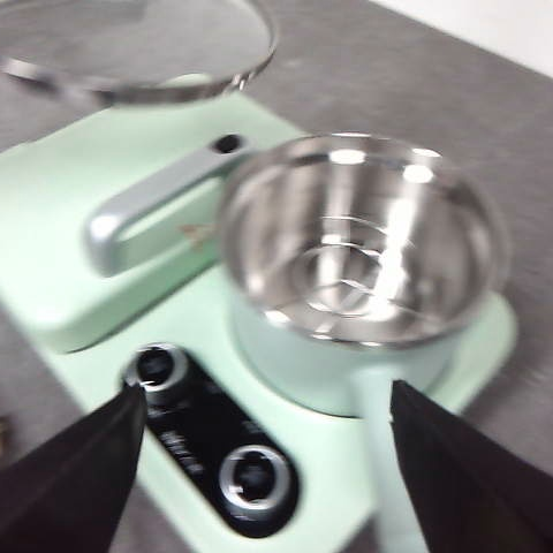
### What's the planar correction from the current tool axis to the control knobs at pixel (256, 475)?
6 millimetres to the left; 120 millimetres down

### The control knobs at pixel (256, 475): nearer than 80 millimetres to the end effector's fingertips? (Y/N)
N

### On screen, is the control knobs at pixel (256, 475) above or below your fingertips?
below

